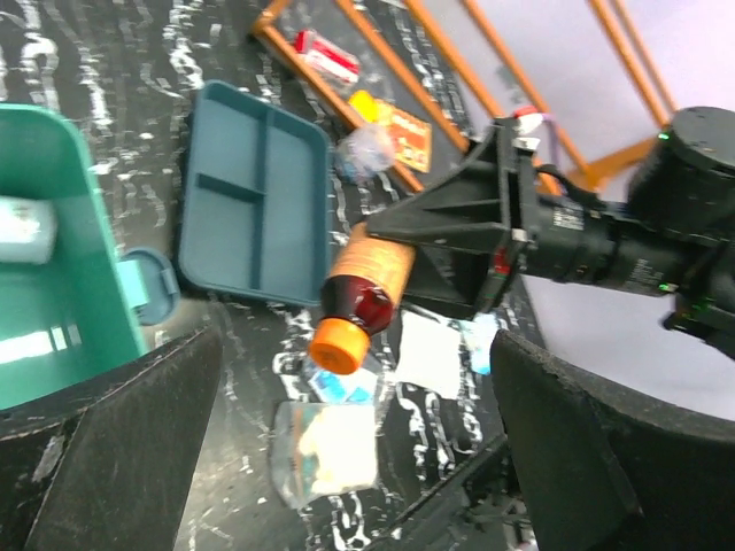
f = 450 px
Distance the end effector must still advance to come level with the white bottle seen at (26, 220)? Tell me briefly.
Looks like 0.134 m.
how far sideways is the white bottle seen at (26, 220) from the tool tip
Answer in a sentence.
My estimate is 0.217 m left.
